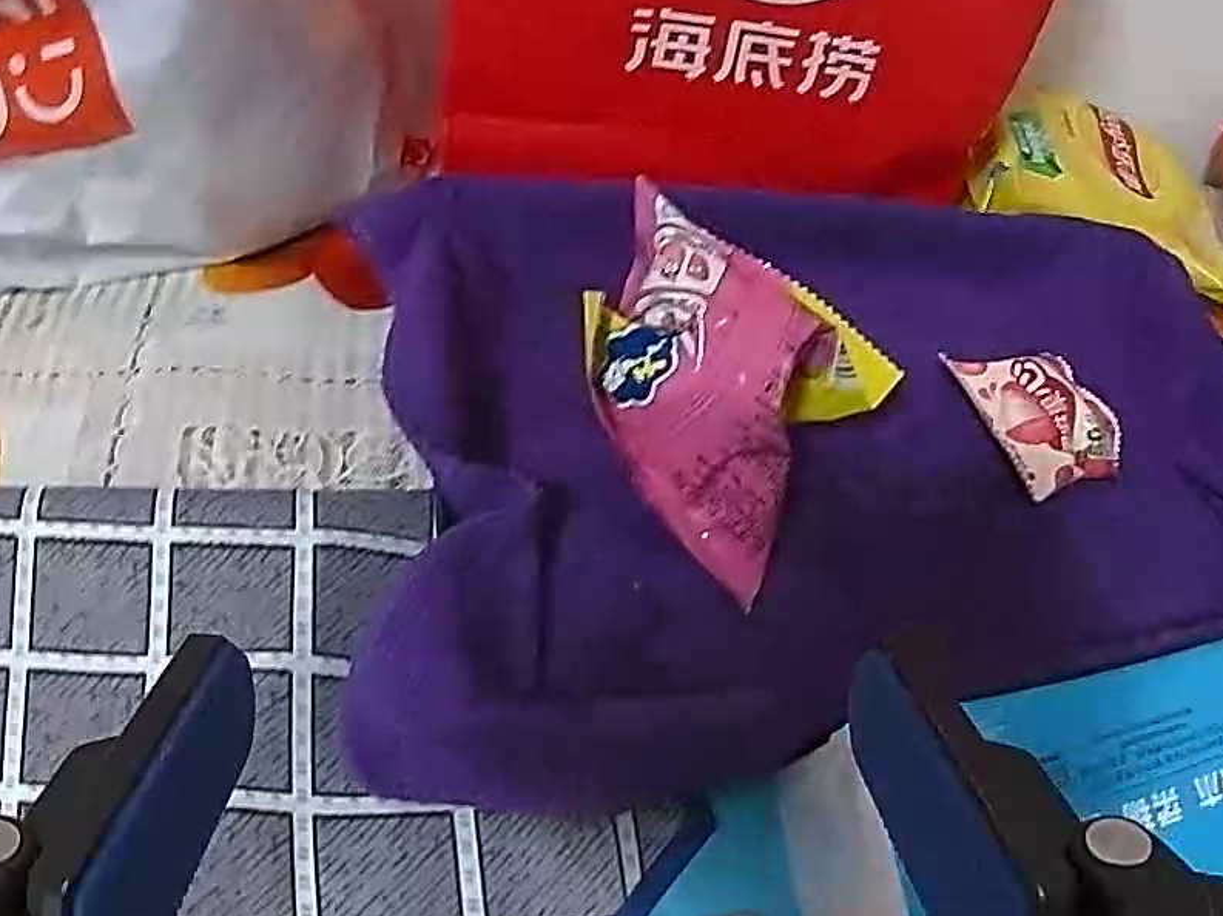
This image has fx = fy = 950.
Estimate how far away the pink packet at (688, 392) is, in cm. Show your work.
True span: about 5.5 cm
Edge pixels: (596, 371), (783, 414)
Apparent span = sqrt((783 - 596)^2 + (414 - 371)^2) = 192 px
Distance from the camera = focal length * true span / apparent span = 950 * 5.5 / 192 = 27.2 cm
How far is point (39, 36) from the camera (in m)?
0.24
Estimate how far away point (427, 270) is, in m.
0.31
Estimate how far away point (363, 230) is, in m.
0.32
